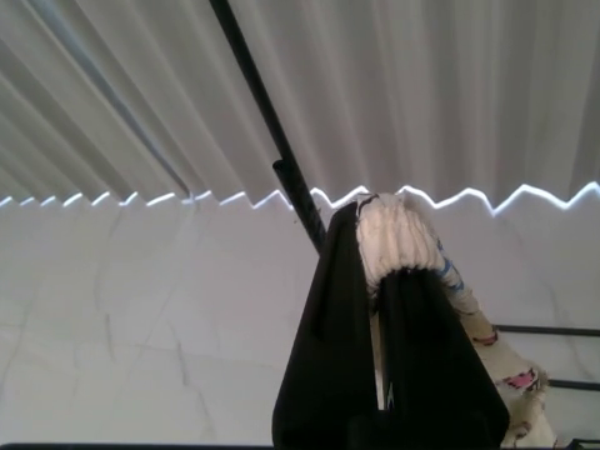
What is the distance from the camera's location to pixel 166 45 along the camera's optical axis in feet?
4.141

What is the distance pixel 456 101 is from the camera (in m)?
1.166

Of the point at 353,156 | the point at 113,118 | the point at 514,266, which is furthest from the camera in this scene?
the point at 113,118

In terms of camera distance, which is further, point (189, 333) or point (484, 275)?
point (189, 333)

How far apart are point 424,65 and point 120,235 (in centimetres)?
147.7

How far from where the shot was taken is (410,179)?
57.58 inches

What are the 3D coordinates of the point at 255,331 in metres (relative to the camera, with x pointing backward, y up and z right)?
(-1.368, -0.362, -0.146)

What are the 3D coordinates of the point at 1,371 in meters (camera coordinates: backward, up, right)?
(-1.620, -0.567, -1.143)

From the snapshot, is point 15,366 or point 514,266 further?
point 15,366

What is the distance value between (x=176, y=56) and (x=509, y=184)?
1.162 metres

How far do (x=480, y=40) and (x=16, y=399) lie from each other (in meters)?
1.923

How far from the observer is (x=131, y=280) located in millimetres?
1697

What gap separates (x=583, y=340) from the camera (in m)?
1.013

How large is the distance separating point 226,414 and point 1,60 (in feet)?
4.904

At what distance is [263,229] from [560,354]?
1.094m

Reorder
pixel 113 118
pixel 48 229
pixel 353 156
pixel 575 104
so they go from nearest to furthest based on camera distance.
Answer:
pixel 575 104
pixel 353 156
pixel 113 118
pixel 48 229

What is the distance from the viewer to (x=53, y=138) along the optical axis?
71.44 inches

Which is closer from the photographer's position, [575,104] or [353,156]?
[575,104]

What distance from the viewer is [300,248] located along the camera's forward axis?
1.524 m

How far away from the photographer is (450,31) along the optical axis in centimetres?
101.4

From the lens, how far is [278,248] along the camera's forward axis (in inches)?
61.25

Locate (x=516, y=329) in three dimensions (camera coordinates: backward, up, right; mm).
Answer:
(-1083, -295, 611)

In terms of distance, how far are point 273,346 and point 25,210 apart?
1.702 metres
